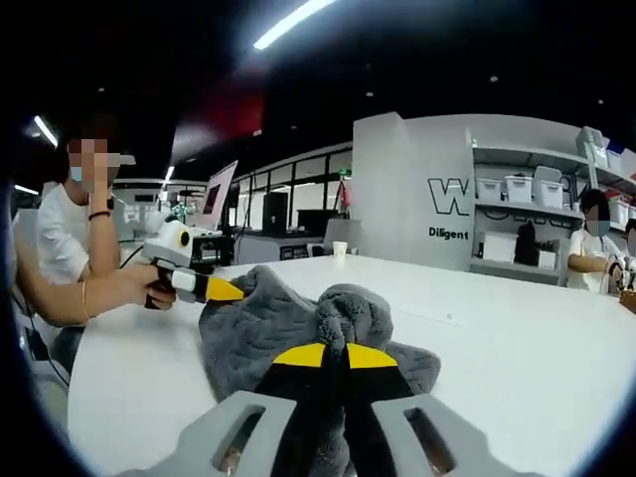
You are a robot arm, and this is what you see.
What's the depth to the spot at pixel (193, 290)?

22 centimetres

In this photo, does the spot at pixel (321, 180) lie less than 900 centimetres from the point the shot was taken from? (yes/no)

yes

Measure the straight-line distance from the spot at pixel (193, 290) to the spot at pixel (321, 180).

422 centimetres

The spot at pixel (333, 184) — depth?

400 centimetres

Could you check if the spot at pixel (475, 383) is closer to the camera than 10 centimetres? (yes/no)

no

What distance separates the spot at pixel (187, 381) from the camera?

16 centimetres

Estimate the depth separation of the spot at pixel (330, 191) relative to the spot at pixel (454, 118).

200 centimetres

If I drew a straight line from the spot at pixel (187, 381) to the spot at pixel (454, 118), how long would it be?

327 centimetres

